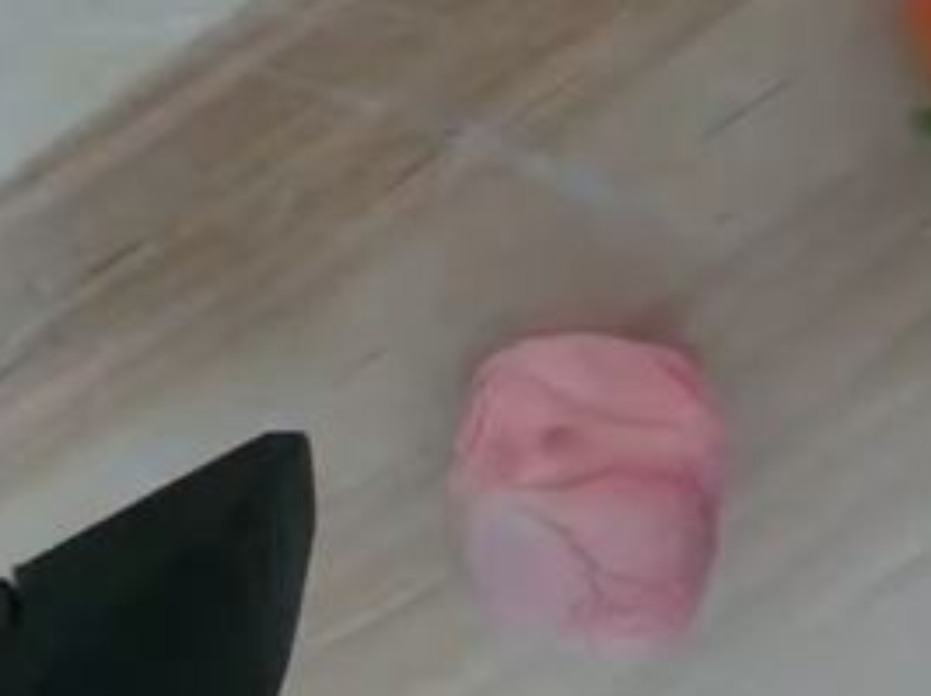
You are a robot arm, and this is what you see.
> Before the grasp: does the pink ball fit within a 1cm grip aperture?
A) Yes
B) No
B) No
